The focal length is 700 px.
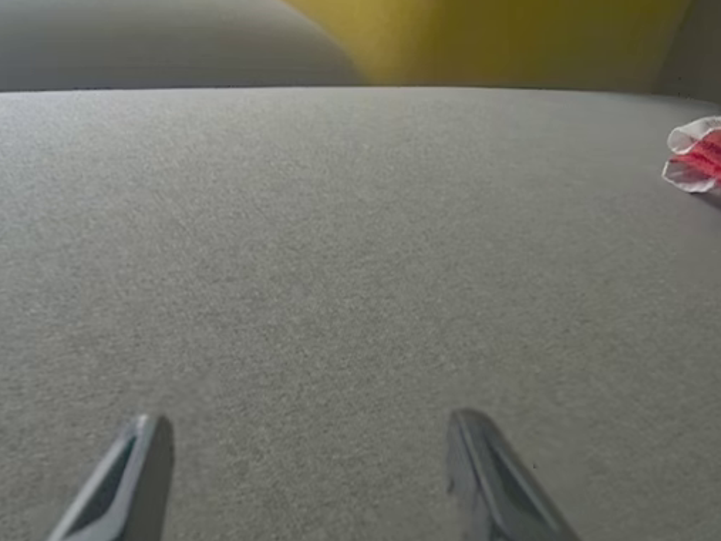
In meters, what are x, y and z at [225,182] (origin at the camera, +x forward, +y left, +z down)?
(0.270, 0.053, -0.034)

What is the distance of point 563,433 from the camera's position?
0.195 m

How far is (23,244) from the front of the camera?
206 mm

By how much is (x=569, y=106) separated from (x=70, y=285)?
0.395 m

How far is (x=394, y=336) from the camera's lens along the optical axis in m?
0.210

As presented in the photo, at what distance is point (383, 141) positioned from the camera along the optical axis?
1.140 ft

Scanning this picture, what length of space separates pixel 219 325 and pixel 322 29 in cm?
55.1

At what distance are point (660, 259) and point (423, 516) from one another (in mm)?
200

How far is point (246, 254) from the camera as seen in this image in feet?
0.752

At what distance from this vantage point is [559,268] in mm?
279

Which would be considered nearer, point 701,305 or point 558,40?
point 701,305

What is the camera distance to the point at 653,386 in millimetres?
224

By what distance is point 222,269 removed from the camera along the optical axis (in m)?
0.218

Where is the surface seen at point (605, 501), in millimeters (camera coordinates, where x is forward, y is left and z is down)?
(176, -61, 58)

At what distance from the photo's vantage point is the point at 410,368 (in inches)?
7.86

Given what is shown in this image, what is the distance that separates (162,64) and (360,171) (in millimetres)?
312

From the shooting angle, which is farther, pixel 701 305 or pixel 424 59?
pixel 424 59

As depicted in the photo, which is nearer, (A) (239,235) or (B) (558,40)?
(A) (239,235)

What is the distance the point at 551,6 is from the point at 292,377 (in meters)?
0.565

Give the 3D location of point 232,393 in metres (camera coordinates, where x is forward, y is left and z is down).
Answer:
(0.172, 0.033, 0.031)

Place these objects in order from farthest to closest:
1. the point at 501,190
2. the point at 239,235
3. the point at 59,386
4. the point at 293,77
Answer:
the point at 293,77 → the point at 501,190 → the point at 239,235 → the point at 59,386

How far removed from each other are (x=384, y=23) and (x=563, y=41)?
0.551 ft

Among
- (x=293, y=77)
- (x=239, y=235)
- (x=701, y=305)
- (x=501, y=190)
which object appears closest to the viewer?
(x=239, y=235)
